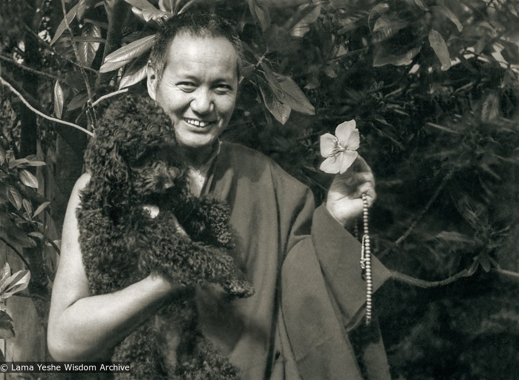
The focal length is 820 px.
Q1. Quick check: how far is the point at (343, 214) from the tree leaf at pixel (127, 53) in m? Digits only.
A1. 0.50

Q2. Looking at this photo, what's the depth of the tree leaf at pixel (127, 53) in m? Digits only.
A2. 1.53

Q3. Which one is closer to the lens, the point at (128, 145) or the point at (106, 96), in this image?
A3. point at (128, 145)

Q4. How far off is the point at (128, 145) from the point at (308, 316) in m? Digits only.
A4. 0.45

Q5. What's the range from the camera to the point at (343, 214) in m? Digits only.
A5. 1.51

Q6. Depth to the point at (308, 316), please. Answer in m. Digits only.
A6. 1.50

